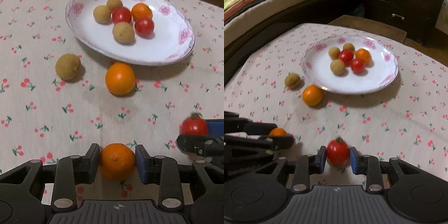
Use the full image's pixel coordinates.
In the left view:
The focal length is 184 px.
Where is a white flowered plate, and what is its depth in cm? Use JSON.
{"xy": [163, 49], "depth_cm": 25.3}
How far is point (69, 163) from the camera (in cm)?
9.7
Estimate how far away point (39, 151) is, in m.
0.17
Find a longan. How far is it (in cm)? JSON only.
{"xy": [68, 67], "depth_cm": 18.9}
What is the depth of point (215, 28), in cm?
33.1
